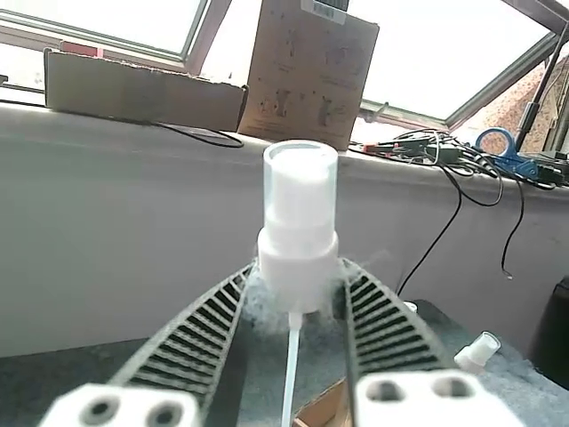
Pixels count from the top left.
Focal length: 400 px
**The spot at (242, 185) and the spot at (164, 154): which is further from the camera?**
The farther one is the spot at (242, 185).

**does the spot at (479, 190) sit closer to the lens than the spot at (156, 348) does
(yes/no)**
no

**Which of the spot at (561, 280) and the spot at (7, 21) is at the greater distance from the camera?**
The spot at (561, 280) is further away.

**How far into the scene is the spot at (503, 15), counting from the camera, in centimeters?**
Depth: 119.9 cm.

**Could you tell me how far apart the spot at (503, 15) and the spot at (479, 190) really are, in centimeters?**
Best guess: 70.4 cm.

